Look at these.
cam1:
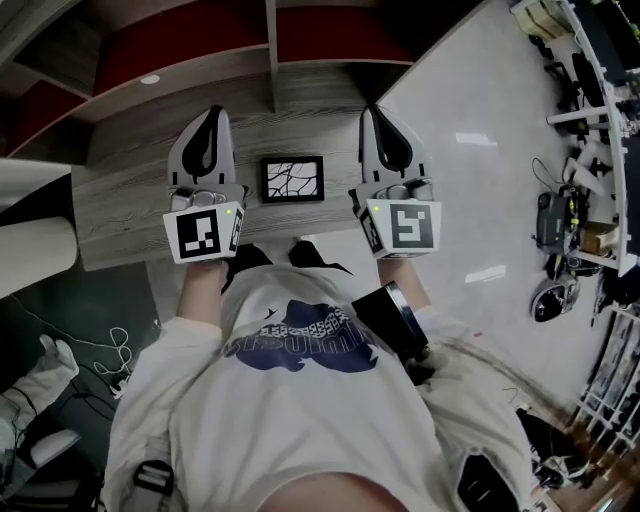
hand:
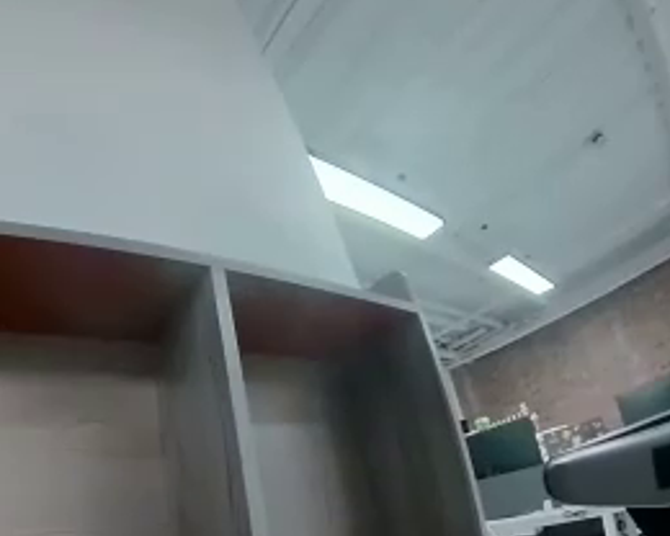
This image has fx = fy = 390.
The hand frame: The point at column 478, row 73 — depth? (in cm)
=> The camera is 212.3 centimeters from the point at column 478, row 73.
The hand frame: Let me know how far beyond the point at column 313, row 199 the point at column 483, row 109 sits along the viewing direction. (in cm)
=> The point at column 483, row 109 sits 157.2 centimeters further back.
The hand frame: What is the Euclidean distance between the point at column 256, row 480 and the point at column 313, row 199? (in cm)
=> Around 58.6 centimeters.
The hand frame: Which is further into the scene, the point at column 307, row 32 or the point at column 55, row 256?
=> That would be the point at column 307, row 32.
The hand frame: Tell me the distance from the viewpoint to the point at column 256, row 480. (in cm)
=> Depth: 20.9 centimeters.
